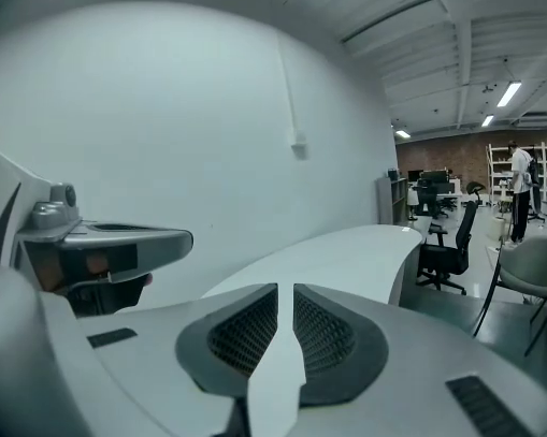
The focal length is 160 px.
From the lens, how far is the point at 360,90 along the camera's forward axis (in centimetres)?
123.3

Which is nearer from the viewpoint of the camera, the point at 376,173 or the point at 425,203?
the point at 376,173

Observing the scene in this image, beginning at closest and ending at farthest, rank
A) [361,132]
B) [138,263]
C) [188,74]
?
[138,263], [188,74], [361,132]

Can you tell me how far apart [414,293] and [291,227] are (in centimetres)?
137.5

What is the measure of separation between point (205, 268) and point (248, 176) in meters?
0.44

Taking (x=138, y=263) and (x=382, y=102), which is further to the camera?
(x=382, y=102)

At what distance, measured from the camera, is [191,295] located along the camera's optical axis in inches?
24.51

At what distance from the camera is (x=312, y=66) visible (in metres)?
0.87

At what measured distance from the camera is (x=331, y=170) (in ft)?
3.38

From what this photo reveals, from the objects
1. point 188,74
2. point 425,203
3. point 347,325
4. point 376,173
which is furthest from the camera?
point 425,203

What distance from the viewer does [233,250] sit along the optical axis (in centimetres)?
71.8

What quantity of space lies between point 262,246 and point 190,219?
1.162 feet

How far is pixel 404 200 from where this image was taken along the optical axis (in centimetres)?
169.0

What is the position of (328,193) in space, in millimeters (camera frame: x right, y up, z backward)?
(363, 161, -1031)

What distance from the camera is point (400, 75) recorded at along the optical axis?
1.49 meters

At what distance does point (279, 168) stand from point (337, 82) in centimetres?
102.8

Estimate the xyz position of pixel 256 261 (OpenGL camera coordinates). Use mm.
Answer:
(-84, -208, -782)

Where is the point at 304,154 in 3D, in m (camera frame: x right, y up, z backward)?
(0.179, 0.375, -0.891)

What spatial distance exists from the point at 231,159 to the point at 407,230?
102.0 centimetres

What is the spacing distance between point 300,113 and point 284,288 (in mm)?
928

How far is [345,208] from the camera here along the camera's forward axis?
3.775 ft

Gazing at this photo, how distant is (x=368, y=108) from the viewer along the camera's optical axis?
131.9cm

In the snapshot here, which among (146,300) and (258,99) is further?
(258,99)
